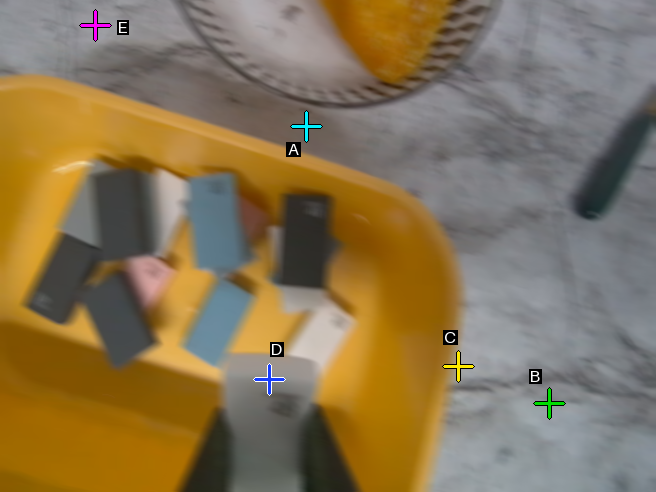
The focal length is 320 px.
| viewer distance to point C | 9.1 inches |
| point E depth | 7.5 inches |
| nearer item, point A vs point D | point D |
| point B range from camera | 9.6 inches |
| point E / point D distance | 9.6 inches |
